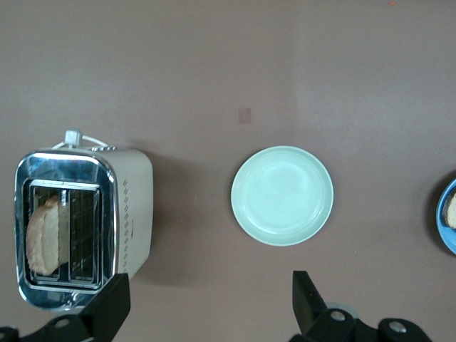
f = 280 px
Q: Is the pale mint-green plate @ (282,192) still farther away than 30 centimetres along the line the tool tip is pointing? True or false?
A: true
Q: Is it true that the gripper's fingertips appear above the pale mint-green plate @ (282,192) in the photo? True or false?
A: False.
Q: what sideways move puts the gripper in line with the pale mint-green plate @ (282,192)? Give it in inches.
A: Just about 4.5 inches right.
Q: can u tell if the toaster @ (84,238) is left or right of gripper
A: Left, I think.
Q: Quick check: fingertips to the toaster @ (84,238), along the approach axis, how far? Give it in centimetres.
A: I'd say 26.3 centimetres.
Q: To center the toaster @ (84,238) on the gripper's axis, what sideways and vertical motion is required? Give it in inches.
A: Go 8.7 inches left and 2.5 inches down.
